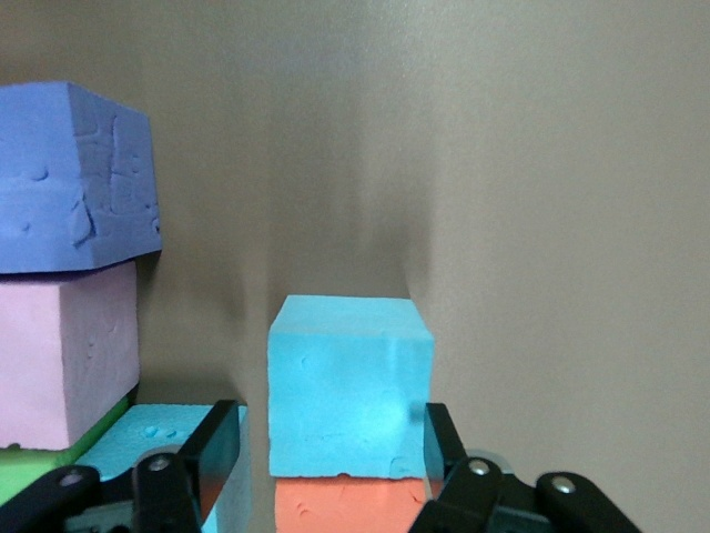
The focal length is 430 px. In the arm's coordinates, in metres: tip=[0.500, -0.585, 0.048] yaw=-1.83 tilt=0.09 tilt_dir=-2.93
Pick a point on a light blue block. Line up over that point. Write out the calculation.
Light blue block: pixel (351, 360)
Going straight down, the gripper lands at: (331, 433)
Offset right in the image ~ 0.008 m
Offset up in the image ~ 0.033 m
Image right, in the arm's axes = (cos(yaw), sin(yaw)) = (cos(-1.83), sin(-1.83)) = (-0.256, -0.967)
Image up, in the arm's axes = (-sin(yaw), cos(yaw)) = (0.967, -0.256)
Move = offset right * image right + offset up * image up = 0.008 * (-0.256, -0.967) + 0.033 * (0.967, -0.256) = (0.030, -0.016) m
Target = tip + move = (0.500, -0.585) + (0.030, -0.016) = (0.530, -0.601) m
Length of the move = sqrt(0.030**2 + (-0.016)**2) = 0.034 m
Lined up before moving (within 0.02 m)? 0.034 >= 0.02, so no
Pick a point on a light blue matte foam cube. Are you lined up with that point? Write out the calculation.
Light blue matte foam cube: pixel (161, 428)
Going straight down, the gripper lands at: (331, 433)
Offset right in the image ~ -0.079 m
Offset up in the image ~ -0.015 m
Image right, in the arm's axes = (cos(yaw), sin(yaw)) = (cos(-1.83), sin(-1.83)) = (-0.256, -0.967)
Image up, in the arm's axes = (-sin(yaw), cos(yaw)) = (0.967, -0.256)
Move = offset right * image right + offset up * image up = -0.079 * (-0.256, -0.967) + (-0.015) * (0.967, -0.256) = (0.006, 0.080) m
Target = tip + move = (0.500, -0.585) + (0.006, 0.080) = (0.506, -0.505) m
Length of the move = sqrt(0.006**2 + 0.080**2) = 0.080 m
Lined up (within 0.02 m)? 0.080 >= 0.02, so no
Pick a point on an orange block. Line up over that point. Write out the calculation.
Orange block: pixel (344, 504)
Going straight down, the gripper lands at: (331, 433)
Offset right in the image ~ 0.004 m
Offset up in the image ~ -0.025 m
Image right, in the arm's axes = (cos(yaw), sin(yaw)) = (cos(-1.83), sin(-1.83)) = (-0.256, -0.967)
Image up, in the arm's axes = (-sin(yaw), cos(yaw)) = (0.967, -0.256)
Move = offset right * image right + offset up * image up = 0.004 * (-0.256, -0.967) + (-0.025) * (0.967, -0.256) = (-0.025, 0.003) m
Target = tip + move = (0.500, -0.585) + (-0.025, 0.003) = (0.475, -0.582) m
Length of the move = sqrt((-0.025)**2 + 0.003**2) = 0.025 m
Lined up before moving (within 0.02 m)? 0.025 >= 0.02, so no
